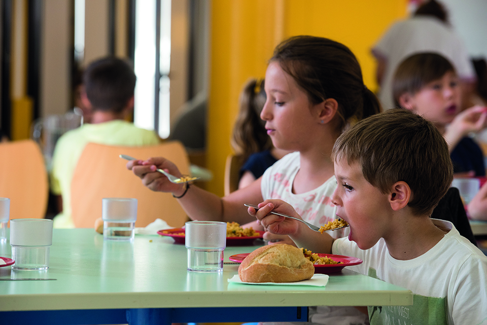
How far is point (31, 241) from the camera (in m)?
2.103
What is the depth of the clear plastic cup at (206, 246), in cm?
211.8
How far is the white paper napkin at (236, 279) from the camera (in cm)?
200.6
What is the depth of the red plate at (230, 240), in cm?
249.5
